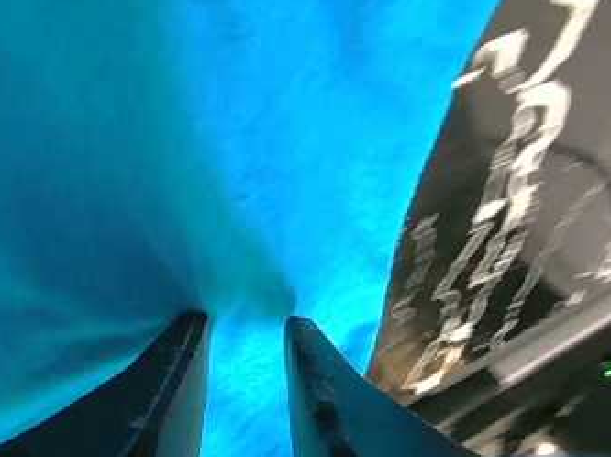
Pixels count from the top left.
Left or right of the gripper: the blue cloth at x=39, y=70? Left
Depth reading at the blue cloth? 9.3 cm
